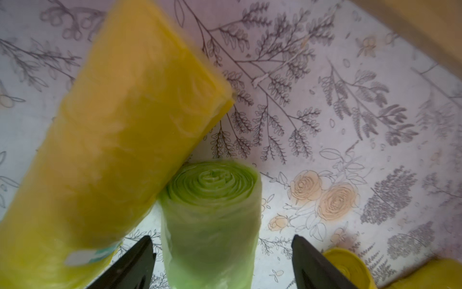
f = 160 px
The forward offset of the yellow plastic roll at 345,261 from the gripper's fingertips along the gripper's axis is 3 cm.
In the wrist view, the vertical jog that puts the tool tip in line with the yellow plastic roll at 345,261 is 7 cm down.
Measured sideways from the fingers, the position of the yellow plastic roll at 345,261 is 11 cm right.
